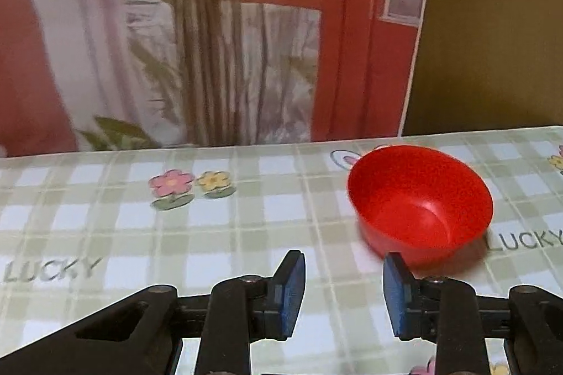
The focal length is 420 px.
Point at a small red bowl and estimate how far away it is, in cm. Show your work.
Location: (421, 204)
Edge pixels: (359, 221), (481, 180)
Span in pixels = √((481 − 359)² + (221 − 180)²) = 129 px
Physical span ≈ 10.8 cm
Distance from the camera = focal length × physical span ÷ span in pixels = 420 × 10.8 ÷ 129 = 35.2 cm
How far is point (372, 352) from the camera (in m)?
0.258
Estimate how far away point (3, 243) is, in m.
0.270
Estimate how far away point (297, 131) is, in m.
0.472
